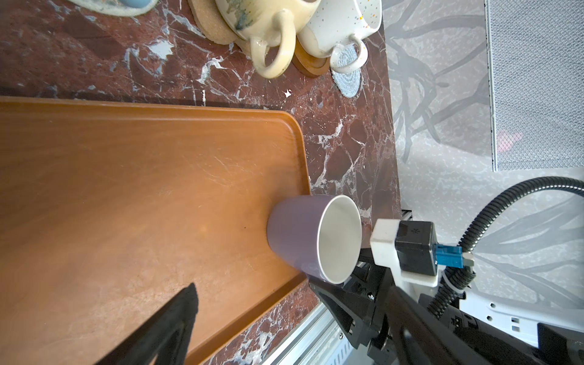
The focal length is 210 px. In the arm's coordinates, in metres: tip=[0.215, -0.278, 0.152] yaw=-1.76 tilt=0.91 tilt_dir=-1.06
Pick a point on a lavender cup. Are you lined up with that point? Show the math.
Lavender cup: at (313, 223)
Where the gripper would land, going straight down: (184, 247)
Error right in the picture ≈ 0.094 m
Error up in the picture ≈ 0.019 m
Picture right, in the arm's axes = (cos(yaw), sin(yaw)) = (cos(-1.76), sin(-1.76)) = (-0.188, -0.982)
Picture up, in the arm's axes = (-sin(yaw), cos(yaw)) = (0.982, -0.188)
Move = error right · picture right + error up · picture up = 0.094 · (-0.188, -0.982) + 0.019 · (0.982, -0.188) = (0.001, -0.096) m
New position = tip + move = (0.215, -0.278) + (0.001, -0.096) = (0.216, -0.374) m
Distance to move = √(0.001² + (-0.096)²) = 0.096 m
Lined up (within 0.02 m)? 0.096 ≥ 0.02, so no
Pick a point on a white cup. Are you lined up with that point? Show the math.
White cup: at (343, 22)
Where the gripper would land, going straight down: (184, 247)
Error right in the picture ≈ 0.146 m
Error up in the picture ≈ 0.243 m
Picture right, in the arm's axes = (cos(yaw), sin(yaw)) = (cos(-1.76), sin(-1.76)) = (-0.188, -0.982)
Picture up, in the arm's axes = (-sin(yaw), cos(yaw)) = (0.982, -0.188)
Move = error right · picture right + error up · picture up = 0.146 · (-0.188, -0.982) + 0.243 · (0.982, -0.188) = (0.211, -0.189) m
New position = tip + move = (0.215, -0.278) + (0.211, -0.189) = (0.426, -0.467) m
Distance to move = √(0.211² + (-0.189)²) = 0.283 m
Lined up (within 0.02 m)? 0.283 ≥ 0.02, so no
